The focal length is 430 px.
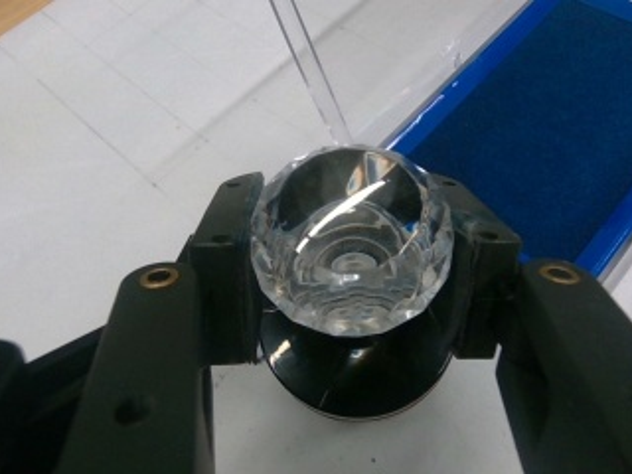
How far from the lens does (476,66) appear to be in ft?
0.564

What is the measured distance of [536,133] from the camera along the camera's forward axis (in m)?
0.157

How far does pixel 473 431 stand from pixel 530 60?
14.3cm

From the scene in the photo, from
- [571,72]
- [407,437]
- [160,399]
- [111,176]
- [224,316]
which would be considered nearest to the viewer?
[160,399]

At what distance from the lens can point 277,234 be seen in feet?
0.296

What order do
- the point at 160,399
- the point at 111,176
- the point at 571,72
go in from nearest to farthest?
1. the point at 160,399
2. the point at 571,72
3. the point at 111,176

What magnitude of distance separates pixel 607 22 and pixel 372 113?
103mm

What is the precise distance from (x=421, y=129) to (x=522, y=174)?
0.040 m

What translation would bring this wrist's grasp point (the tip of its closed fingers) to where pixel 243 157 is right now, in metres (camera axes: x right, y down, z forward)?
(-0.036, -0.030, 0.078)

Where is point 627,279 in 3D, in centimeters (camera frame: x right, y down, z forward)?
(10.7, 1.5, 14.6)

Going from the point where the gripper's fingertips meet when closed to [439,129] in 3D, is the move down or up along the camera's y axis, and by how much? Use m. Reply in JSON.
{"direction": "up", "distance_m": 0.036}

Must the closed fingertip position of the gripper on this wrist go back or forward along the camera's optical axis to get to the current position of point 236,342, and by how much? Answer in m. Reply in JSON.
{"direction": "back", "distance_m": 0.021}

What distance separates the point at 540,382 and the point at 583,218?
3.71 inches

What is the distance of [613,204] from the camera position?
5.61 inches

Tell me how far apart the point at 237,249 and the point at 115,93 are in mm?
171

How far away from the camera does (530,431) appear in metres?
0.072

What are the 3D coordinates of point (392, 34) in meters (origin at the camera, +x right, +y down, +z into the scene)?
(0.037, -0.099, 0.208)

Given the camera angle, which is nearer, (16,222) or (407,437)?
(407,437)

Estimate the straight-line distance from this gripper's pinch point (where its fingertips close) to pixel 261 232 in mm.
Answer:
25

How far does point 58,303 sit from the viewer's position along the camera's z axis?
165 millimetres

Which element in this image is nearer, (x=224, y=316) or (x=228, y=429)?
(x=224, y=316)

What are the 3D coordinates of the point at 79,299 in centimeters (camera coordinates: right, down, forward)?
(-9.1, 2.4, 16.4)

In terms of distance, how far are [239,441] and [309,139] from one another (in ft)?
0.395

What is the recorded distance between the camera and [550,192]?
0.147 metres

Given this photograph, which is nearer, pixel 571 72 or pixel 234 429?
pixel 234 429

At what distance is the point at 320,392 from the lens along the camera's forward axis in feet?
0.319

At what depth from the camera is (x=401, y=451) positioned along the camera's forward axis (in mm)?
131
